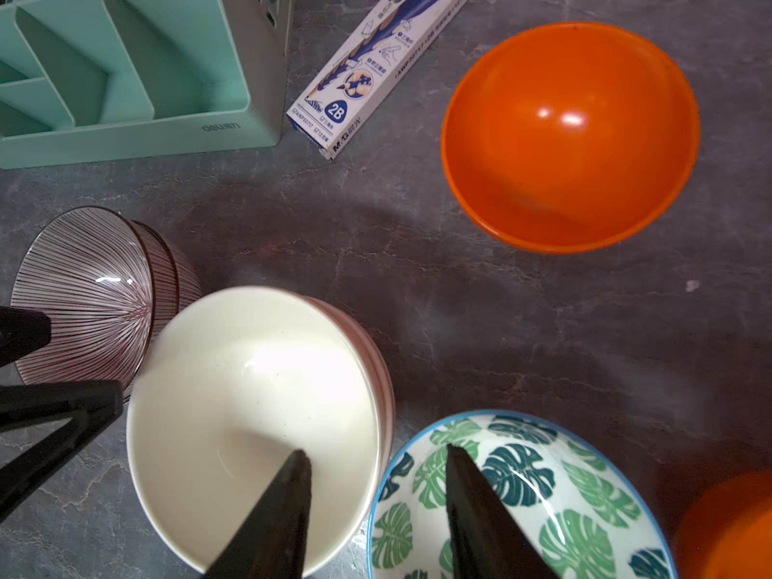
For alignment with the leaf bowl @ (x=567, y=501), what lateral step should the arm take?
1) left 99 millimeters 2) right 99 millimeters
2) right 99 millimeters
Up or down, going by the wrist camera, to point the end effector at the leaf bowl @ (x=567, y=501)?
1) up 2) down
2) down
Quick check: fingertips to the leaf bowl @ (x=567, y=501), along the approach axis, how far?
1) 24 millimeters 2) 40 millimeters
2) 40 millimeters
